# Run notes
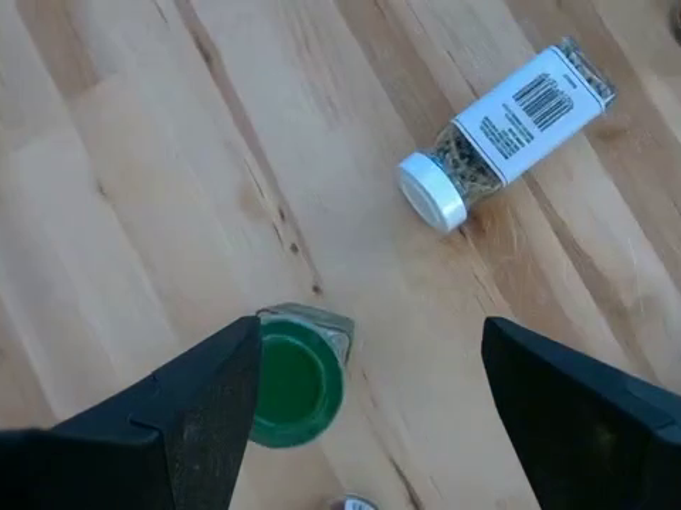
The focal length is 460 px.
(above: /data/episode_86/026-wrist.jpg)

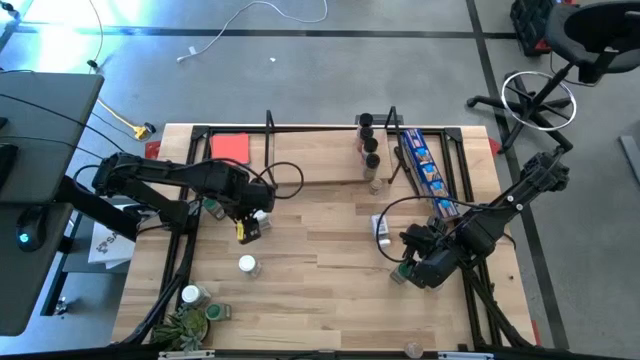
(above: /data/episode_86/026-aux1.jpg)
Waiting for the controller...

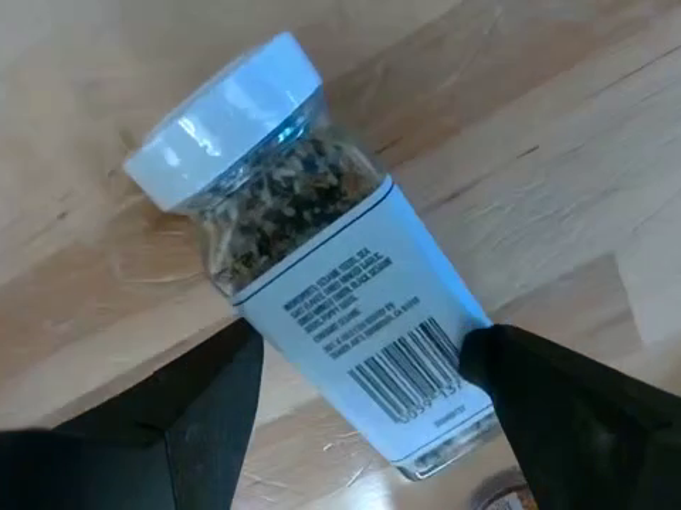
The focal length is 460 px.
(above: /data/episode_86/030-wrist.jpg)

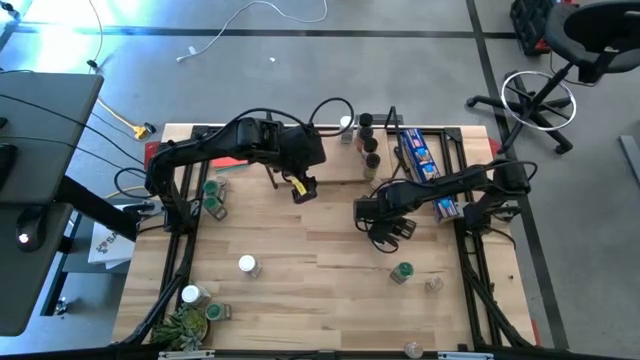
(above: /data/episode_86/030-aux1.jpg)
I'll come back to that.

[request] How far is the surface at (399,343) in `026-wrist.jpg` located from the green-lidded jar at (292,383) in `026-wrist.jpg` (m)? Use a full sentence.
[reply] A straight line from the surface at (399,343) in `026-wrist.jpg` to the green-lidded jar at (292,383) in `026-wrist.jpg` would be 0.117 meters long.
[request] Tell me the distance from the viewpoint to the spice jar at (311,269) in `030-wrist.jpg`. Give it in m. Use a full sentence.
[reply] Measured from the camera, the spice jar at (311,269) in `030-wrist.jpg` is 0.089 meters away.
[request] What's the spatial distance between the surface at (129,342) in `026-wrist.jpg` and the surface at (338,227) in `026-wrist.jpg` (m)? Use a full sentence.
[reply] The estimated distance from the surface at (338,227) in `026-wrist.jpg` to the surface at (129,342) in `026-wrist.jpg` is 0.142 meters.
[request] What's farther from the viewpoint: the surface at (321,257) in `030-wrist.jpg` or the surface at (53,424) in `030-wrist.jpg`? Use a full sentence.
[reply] Comparing the surface at (53,424) in `030-wrist.jpg` and the surface at (321,257) in `030-wrist.jpg`, the more distant object is the surface at (53,424) in `030-wrist.jpg`.
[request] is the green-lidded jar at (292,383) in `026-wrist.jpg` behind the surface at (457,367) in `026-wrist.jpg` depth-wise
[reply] No
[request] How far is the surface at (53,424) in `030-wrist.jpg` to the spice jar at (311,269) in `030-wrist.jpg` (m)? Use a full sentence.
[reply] Between the surface at (53,424) in `030-wrist.jpg` and the spice jar at (311,269) in `030-wrist.jpg`, the distance is 0.129 meters.
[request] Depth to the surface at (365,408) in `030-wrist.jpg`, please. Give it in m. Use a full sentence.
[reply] The z-distance from the camera to the surface at (365,408) in `030-wrist.jpg` is 0.107 meters.
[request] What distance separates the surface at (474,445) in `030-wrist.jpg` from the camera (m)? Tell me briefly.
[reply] The depth of the surface at (474,445) in `030-wrist.jpg` is 0.113 meters.
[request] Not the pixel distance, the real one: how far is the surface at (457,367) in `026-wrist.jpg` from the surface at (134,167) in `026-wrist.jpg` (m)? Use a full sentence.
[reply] The distance of the surface at (457,367) in `026-wrist.jpg` from the surface at (134,167) in `026-wrist.jpg` is about 0.225 meters.
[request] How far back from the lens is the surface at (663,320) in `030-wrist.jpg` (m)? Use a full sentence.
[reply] Judging by eye, the surface at (663,320) in `030-wrist.jpg` is 0.156 meters from the camera.
